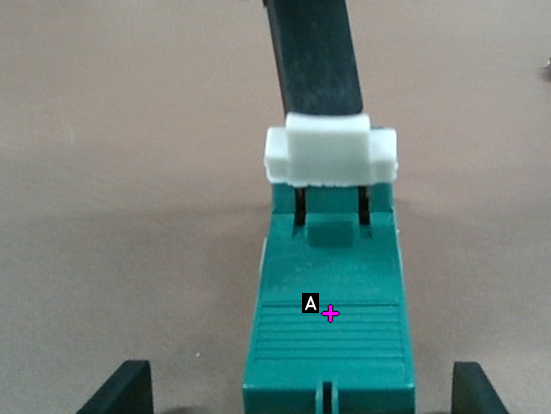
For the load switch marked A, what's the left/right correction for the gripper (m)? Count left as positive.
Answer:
-0.010
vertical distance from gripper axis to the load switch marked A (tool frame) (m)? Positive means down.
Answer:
-0.033
